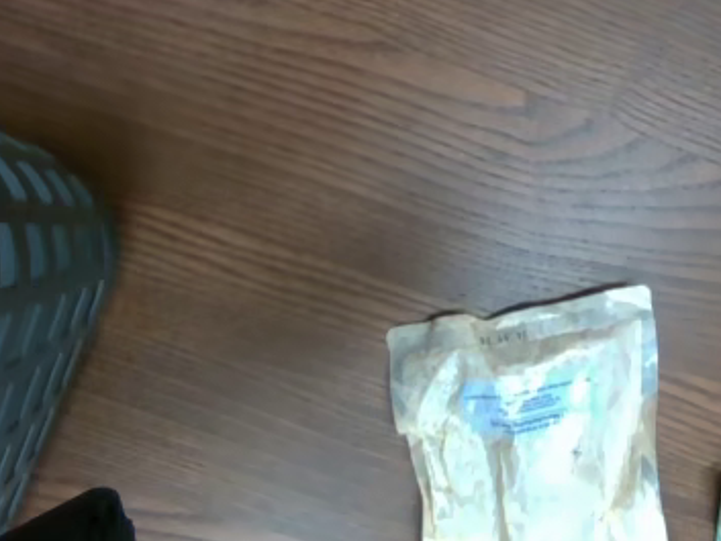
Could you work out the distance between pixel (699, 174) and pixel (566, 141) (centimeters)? approximately 7.9cm
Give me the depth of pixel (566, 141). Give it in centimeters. approximately 35.9cm
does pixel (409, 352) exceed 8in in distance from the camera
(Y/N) Y
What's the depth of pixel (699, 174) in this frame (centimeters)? approximately 35.3cm
